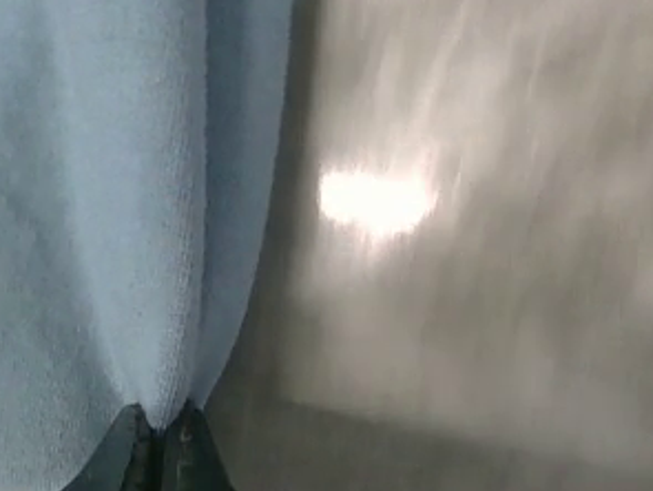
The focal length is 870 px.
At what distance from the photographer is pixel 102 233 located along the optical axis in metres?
0.14

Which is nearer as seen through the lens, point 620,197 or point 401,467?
point 620,197

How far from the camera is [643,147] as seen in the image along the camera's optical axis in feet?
0.37

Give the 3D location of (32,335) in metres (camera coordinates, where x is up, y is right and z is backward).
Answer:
(-0.016, -0.054, -0.154)

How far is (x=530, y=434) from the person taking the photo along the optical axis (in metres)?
0.13

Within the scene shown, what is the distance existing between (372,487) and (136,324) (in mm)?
47

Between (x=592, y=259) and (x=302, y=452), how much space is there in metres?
0.06

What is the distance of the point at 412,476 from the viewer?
0.455 ft

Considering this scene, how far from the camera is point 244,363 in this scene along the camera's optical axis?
0.15m

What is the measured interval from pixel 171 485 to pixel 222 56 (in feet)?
0.20

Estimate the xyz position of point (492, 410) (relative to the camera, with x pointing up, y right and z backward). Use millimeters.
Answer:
(-24, 24, -130)

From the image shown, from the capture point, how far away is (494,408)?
0.13 m

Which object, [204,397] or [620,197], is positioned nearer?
[620,197]

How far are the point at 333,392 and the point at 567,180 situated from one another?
49 millimetres

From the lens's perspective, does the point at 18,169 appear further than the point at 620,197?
Yes

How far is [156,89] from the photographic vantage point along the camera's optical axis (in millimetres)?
125

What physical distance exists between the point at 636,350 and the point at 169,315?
65 mm

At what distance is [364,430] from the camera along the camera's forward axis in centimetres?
14.0

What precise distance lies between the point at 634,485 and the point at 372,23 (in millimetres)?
73

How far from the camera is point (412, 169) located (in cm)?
12.5

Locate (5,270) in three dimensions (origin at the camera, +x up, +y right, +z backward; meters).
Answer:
(-0.004, -0.058, -0.153)
